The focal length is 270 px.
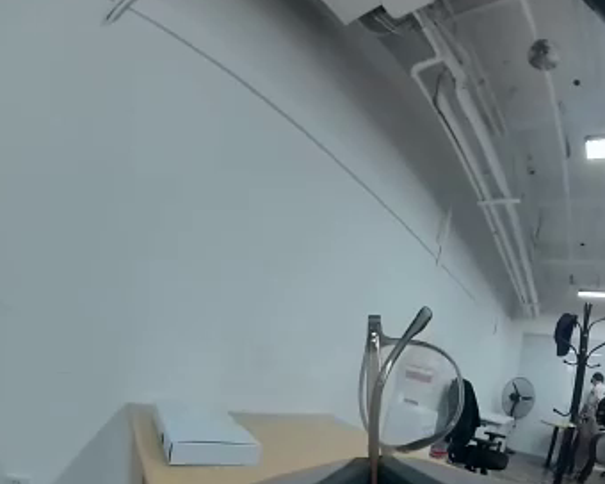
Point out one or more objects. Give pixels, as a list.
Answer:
- glasses [410, 390]

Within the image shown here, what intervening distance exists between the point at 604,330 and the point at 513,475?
320.8cm

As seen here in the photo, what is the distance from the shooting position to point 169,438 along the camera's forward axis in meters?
0.503

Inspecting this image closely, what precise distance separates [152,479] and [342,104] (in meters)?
1.928

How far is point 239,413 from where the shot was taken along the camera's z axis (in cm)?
98.9

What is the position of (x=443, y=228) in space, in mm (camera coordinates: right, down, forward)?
(1329, -182, 2360)

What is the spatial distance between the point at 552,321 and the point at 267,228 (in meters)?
5.359

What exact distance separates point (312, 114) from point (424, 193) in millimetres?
1222

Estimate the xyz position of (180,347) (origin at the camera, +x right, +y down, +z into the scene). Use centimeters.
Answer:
(-47.7, 37.3, 95.2)

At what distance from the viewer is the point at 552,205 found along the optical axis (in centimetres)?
276.4

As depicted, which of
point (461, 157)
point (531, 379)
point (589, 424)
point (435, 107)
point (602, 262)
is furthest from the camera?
point (531, 379)

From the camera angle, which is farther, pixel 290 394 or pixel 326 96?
pixel 326 96

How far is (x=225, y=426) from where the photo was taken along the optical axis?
0.677 meters

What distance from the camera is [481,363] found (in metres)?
2.837

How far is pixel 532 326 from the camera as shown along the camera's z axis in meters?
3.667

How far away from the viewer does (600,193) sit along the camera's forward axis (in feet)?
6.690

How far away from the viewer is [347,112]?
5.564 feet

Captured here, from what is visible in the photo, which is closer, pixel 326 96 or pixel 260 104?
pixel 260 104
